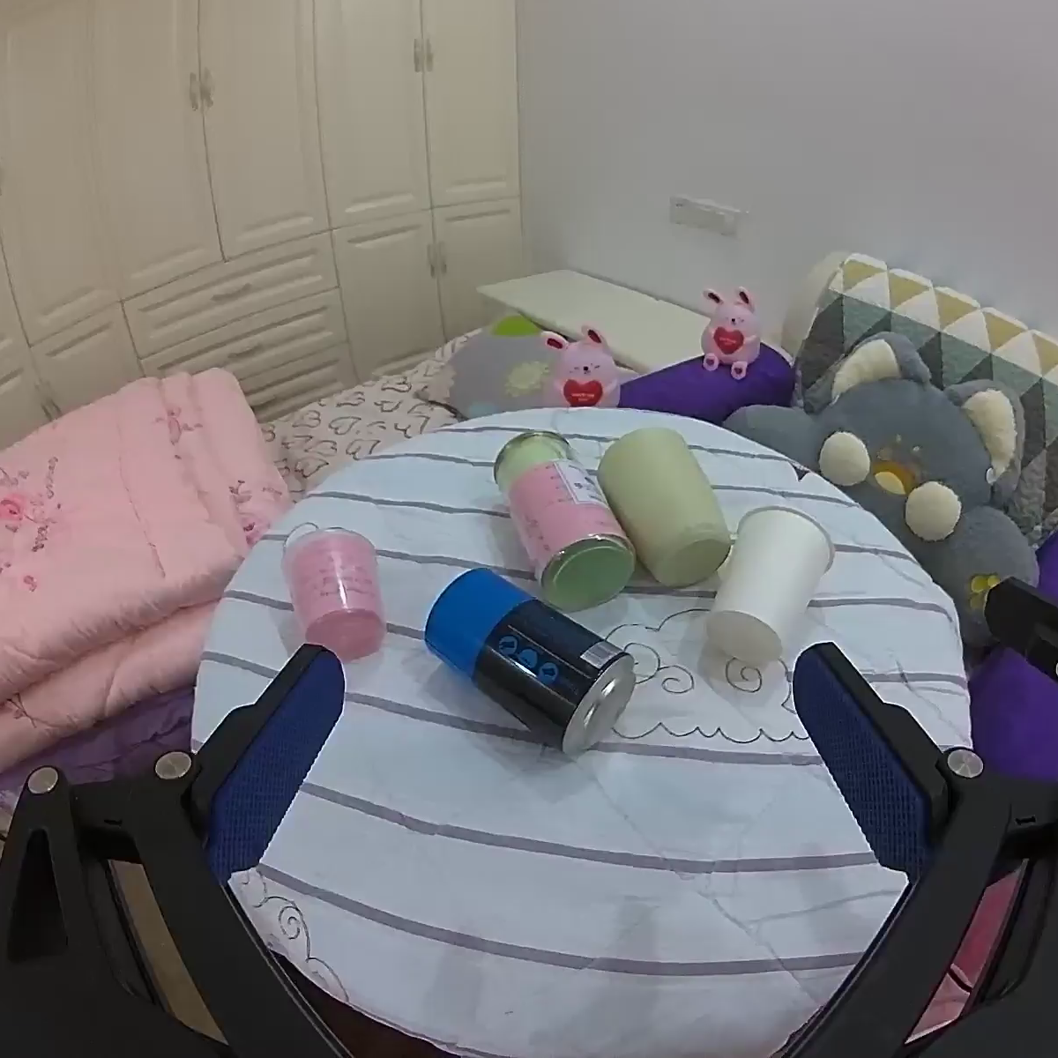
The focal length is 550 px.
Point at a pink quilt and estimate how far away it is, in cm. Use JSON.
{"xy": [114, 479], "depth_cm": 76.7}
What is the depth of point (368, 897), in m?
0.20
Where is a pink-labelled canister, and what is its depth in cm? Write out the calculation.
Location: (574, 538)
Edges: (519, 536), (606, 501)
Apparent span = sqrt((606 - 519)^2 + (536 - 501)^2) = 94 px
Real span ≈ 6.2 cm
Depth = focal length * real span / apparent span = 550 * 6.2 / 94 = 36.3 cm
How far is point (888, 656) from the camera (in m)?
0.31
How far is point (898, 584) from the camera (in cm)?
36.3
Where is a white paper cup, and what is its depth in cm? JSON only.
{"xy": [785, 554], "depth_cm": 32.0}
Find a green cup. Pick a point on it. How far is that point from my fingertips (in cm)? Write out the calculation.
Where the fingertips would meet: at (563, 633), depth ≈ 13.1 cm
Green cup: at (662, 498), depth ≈ 37.0 cm
Forward = object depth - fingertip depth = 37.0 - 13.1 = 23.9 cm
Right of the fingertips ≈ 6.8 cm
Down from the fingertips ≈ -3.0 cm
Distance = sqrt(forward^2 + right^2 + down^2) = sqrt(23.9^2 + 6.8^2 + (-3.0)^2) = 25.0 cm
